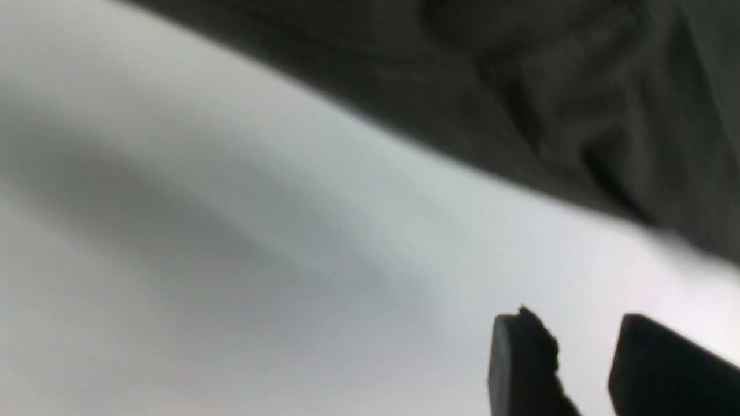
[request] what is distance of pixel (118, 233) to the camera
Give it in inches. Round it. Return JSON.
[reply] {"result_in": 6}
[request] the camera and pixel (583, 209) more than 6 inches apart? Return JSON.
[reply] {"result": true}
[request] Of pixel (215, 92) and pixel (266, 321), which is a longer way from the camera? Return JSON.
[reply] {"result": "pixel (266, 321)"}
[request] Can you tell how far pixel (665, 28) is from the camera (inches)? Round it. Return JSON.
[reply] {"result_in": 8}
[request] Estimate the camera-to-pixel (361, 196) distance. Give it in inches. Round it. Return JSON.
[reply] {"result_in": 7}
